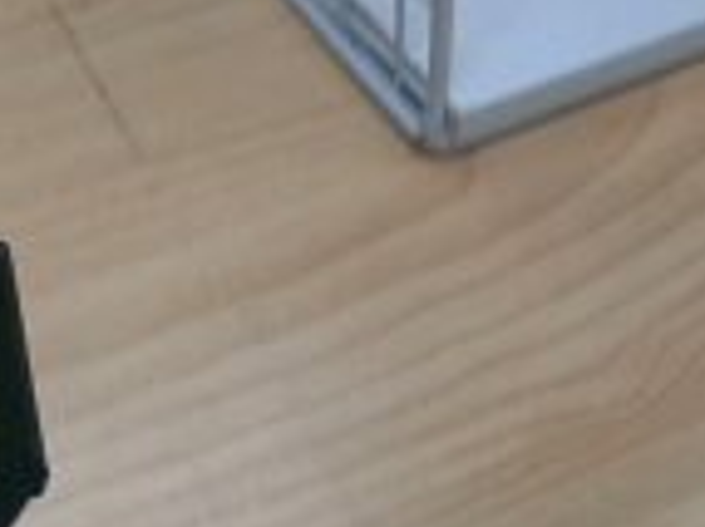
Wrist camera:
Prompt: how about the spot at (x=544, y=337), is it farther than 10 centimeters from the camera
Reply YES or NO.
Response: YES

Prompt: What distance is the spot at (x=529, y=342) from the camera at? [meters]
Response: about 0.217 meters

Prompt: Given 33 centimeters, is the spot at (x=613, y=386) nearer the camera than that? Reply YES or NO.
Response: YES

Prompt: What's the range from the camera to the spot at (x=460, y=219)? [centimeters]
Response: about 24.1 centimeters

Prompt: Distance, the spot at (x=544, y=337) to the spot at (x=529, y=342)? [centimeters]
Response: about 0.3 centimeters

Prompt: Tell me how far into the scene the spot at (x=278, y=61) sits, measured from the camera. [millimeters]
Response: about 276 millimeters

